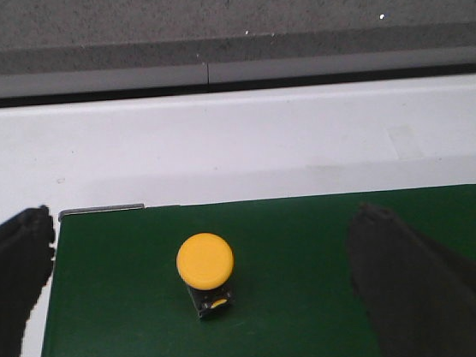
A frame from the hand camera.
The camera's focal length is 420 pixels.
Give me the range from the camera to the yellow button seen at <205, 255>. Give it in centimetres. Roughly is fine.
31 cm.
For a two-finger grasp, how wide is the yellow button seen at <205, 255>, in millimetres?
42 mm.
